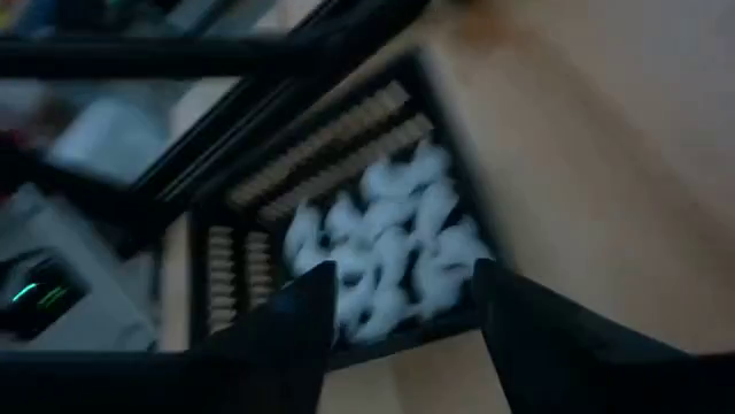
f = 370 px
What's the depth to point [446, 181] in centimeters? Answer: 18.4 centimeters.
Given point [122, 41] and point [520, 286], return the one closer to the camera. Answer: Point [520, 286].
Now find how far point [184, 196] is from point [191, 220]. Answer in centimeters. Answer: 11.4 centimeters.
Point [122, 41] to point [446, 181], how far in centimeters? Answer: 21.5 centimeters.
Which is closer to where the photo was taken from, point [184, 196] or point [44, 212]? Answer: Point [44, 212].
